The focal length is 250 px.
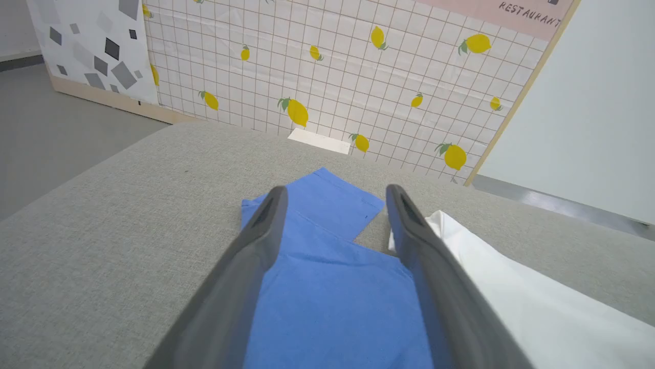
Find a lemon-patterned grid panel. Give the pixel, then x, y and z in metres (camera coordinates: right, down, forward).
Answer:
(358, 77), at (0.107, -0.325, 0.833)

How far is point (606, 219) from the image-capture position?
1.138 m

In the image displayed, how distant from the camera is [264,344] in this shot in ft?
0.576

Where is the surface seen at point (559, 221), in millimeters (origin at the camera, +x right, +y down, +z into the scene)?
(388, 77, 405)

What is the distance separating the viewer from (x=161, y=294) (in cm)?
19.2

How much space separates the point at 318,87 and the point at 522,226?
71.3cm

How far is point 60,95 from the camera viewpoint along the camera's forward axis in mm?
1107

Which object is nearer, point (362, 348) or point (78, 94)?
point (362, 348)

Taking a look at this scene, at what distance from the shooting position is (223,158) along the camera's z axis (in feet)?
1.181

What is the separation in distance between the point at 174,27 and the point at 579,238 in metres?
1.195

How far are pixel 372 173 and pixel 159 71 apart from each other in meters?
0.982

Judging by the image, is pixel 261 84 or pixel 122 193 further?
pixel 261 84

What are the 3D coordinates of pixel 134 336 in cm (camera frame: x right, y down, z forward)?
(-13.3, 11.2, 16.7)

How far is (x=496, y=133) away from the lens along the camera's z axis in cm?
84.4

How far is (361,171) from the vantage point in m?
0.403

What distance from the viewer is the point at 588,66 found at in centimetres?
83.9

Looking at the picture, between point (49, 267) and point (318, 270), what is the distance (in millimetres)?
222

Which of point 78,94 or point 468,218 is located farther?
point 78,94
